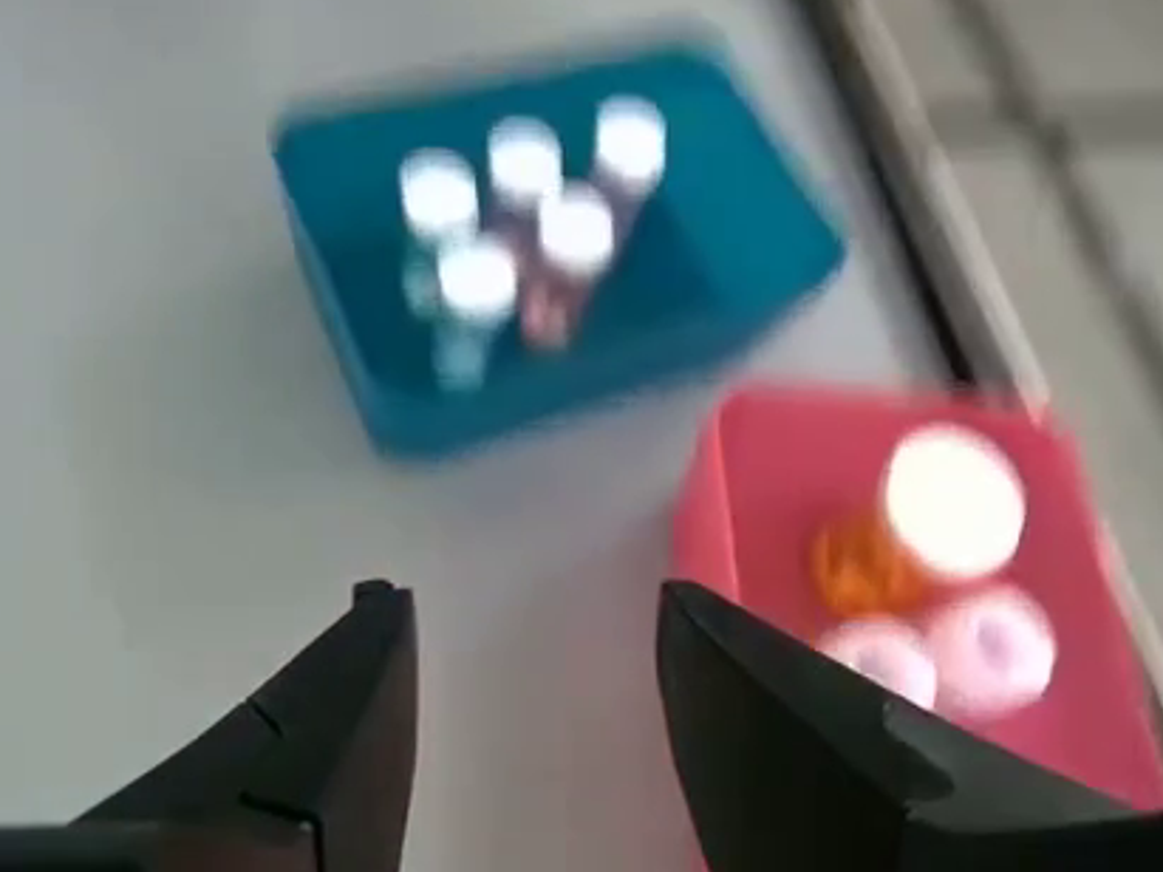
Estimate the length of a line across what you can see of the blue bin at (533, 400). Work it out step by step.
True size ≈ 12.7 cm
Edges: (514, 72), (617, 398)
Apparent size = √((617 − 514)² + (398 − 72)²) = 342 px
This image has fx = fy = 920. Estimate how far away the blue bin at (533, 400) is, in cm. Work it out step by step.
Distance = focal length × true size / apparent size = 920 × 12.7 / 342 = 34.2 cm
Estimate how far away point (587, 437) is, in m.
0.35
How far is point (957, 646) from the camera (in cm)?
27.7
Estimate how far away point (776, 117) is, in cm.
43.7
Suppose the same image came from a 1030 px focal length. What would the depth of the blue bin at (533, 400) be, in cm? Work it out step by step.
Distance = focal length × true size / apparent size = 1030 × 12.7 / 342 = 38.2 cm
